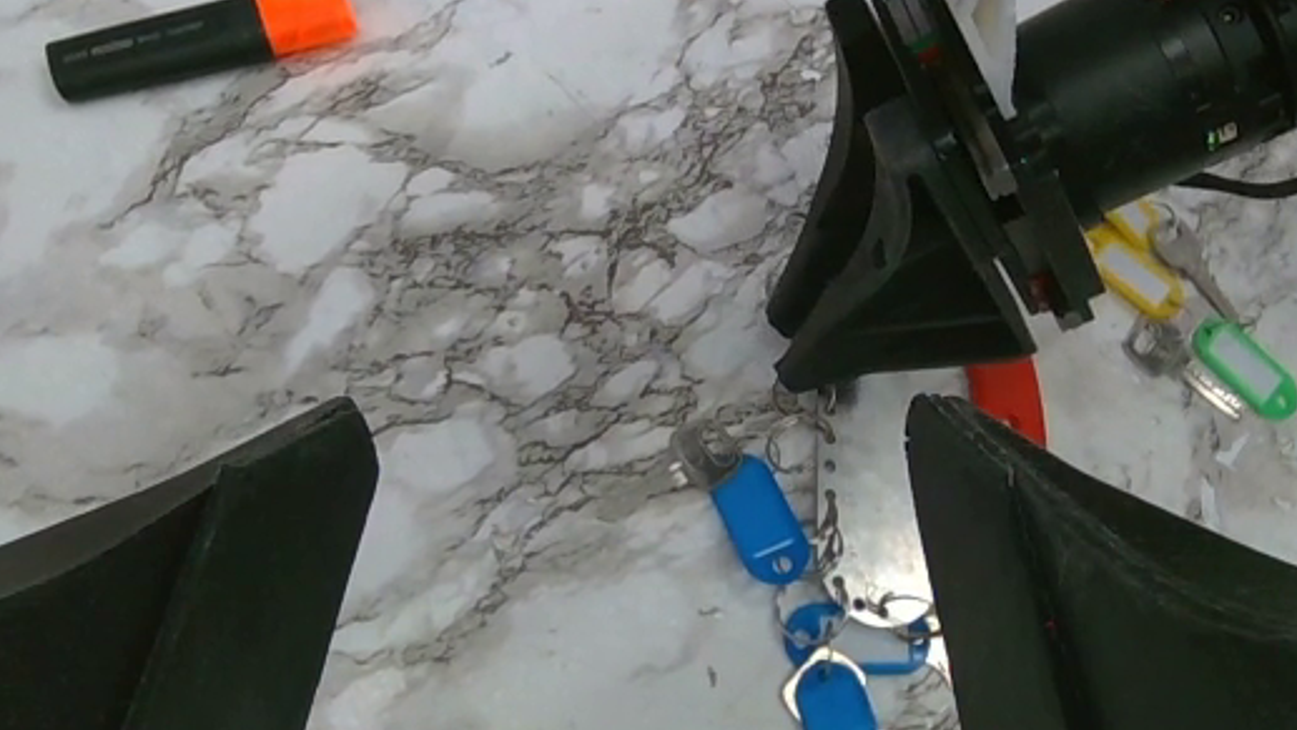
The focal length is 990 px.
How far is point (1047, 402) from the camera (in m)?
0.370
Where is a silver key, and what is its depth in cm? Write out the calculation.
Location: (1175, 244)
Opposite edges: (1157, 227), (1228, 297)
Size in the image = sqrt((1228 - 1157)**2 + (297 - 227)**2) = 100 px
Actual size ~ 4.0 cm
Distance = focal length * actual size / size in the image = 990 * 4.0 / 100 = 39.6 cm
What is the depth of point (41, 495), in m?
0.295
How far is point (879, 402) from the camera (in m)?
0.357
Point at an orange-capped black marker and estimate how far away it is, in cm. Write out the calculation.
Location: (262, 26)
Opposite edges: (54, 77), (349, 4)
Size in the image = sqrt((349 - 54)**2 + (77 - 4)**2) = 304 px
Actual size ~ 10.4 cm
Distance = focal length * actual size / size in the image = 990 * 10.4 / 304 = 33.9 cm
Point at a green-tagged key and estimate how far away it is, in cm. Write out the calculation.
Location: (1225, 347)
Opposite edges: (1202, 324), (1293, 415)
Size in the image = sqrt((1293 - 1202)**2 + (415 - 324)**2) = 129 px
Actual size ~ 4.9 cm
Distance = focal length * actual size / size in the image = 990 * 4.9 / 129 = 37.6 cm
